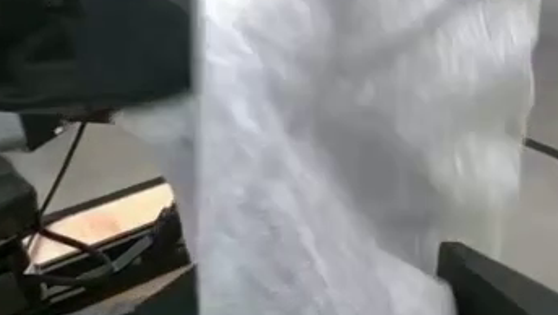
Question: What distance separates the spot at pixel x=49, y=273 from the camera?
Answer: 0.514 m.

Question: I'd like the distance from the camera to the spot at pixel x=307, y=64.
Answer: 0.085 m.

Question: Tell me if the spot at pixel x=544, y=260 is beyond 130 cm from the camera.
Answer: Yep.

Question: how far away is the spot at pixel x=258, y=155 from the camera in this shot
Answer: 0.080 m.

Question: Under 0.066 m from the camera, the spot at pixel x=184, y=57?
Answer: Nope.

